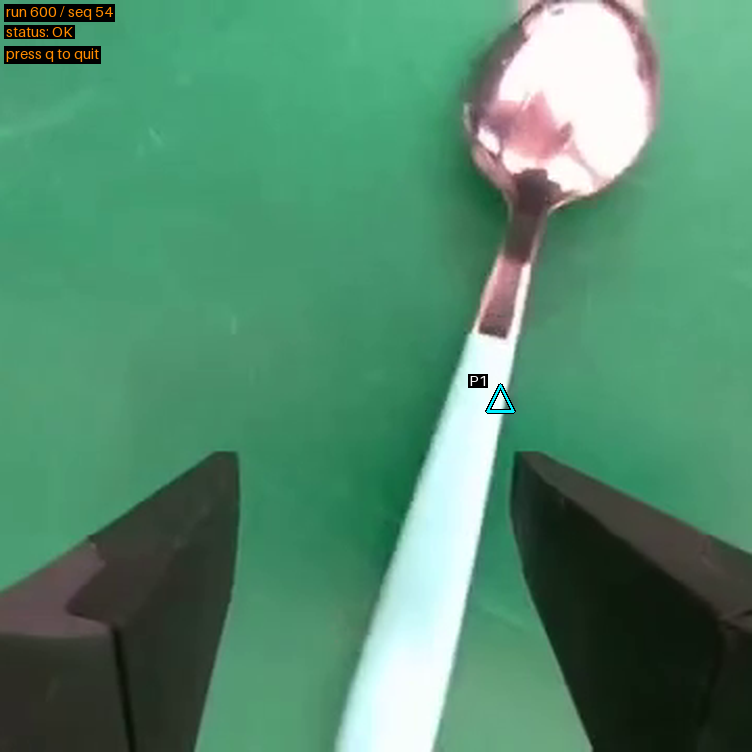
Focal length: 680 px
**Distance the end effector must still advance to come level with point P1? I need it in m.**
around 0.036 m

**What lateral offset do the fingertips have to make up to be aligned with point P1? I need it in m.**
right by 0.026 m

